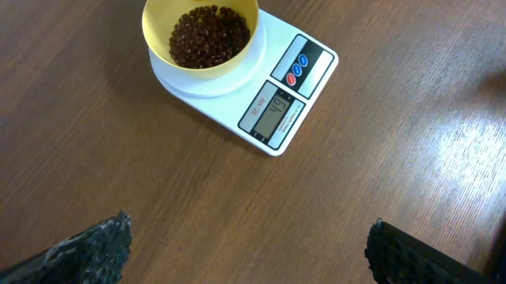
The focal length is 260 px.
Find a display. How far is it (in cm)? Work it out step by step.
Position in the image: (278, 107)
Edges: (260, 134), (283, 98)
Apparent size = sqrt((283 - 260)**2 + (134 - 98)**2) = 43 px
Real size ~ 5.1 cm
Distance = focal length * real size / apparent size = 260 * 5.1 / 43 = 30.8 cm
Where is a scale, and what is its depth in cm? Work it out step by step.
Position in the image: (258, 99)
Edges: (207, 116), (270, 15)
Apparent size = sqrt((270 - 207)**2 + (116 - 15)**2) = 119 px
Real size ~ 15.2 cm
Distance = focal length * real size / apparent size = 260 * 15.2 / 119 = 33.2 cm
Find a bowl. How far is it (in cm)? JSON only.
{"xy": [164, 11], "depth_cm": 28.2}
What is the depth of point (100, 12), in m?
0.366
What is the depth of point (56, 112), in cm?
33.7
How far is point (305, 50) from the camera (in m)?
0.316
